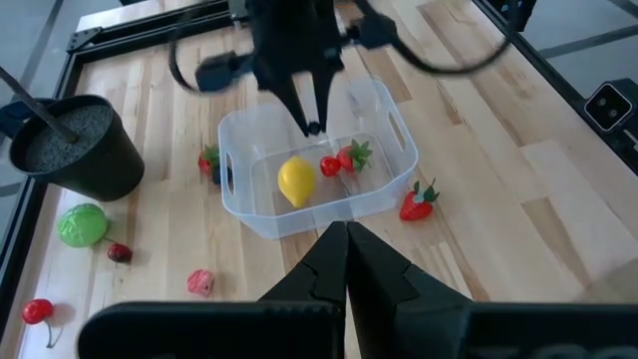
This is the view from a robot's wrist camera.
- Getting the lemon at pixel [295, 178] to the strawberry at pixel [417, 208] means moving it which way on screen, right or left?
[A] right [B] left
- A
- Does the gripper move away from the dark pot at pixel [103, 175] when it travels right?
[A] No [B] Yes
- B
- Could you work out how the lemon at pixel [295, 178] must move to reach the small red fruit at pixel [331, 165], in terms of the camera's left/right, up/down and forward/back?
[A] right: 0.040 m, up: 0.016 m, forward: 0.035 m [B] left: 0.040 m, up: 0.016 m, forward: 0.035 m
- A
